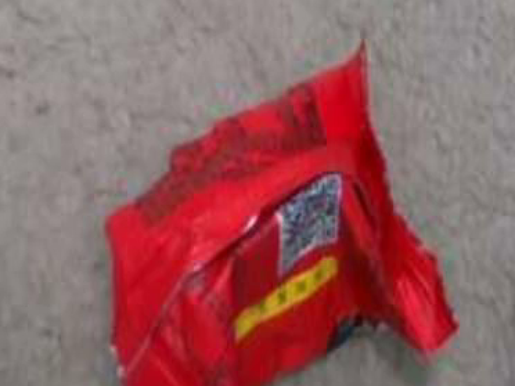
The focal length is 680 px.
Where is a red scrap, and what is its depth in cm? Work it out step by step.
Position in the image: (272, 282)
Endpoints: (119, 373), (390, 193)
Size in pixels = sqrt((390 - 119)^2 + (373 - 193)^2) = 325 px
Real size: about 5.5 cm
Distance = focal length * real size / size in pixels = 680 * 5.5 / 325 = 11.5 cm
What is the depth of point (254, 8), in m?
0.15
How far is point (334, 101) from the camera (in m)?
0.13
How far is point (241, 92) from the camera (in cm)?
14.8
